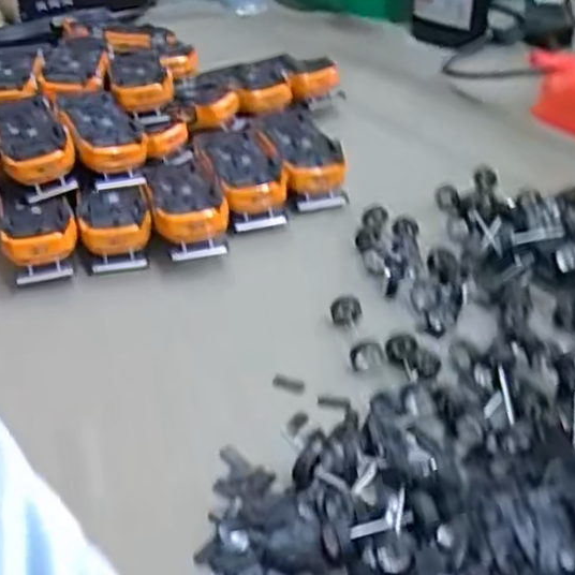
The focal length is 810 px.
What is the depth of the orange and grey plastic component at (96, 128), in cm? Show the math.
Opposite edges: (88, 93), (120, 173)
Real span: about 7.2 cm
Apparent span = sqrt((120 - 88)^2 + (173 - 93)^2) = 86 px
Depth = focal length * real span / apparent span = 810 * 7.2 / 86 = 67.8 cm
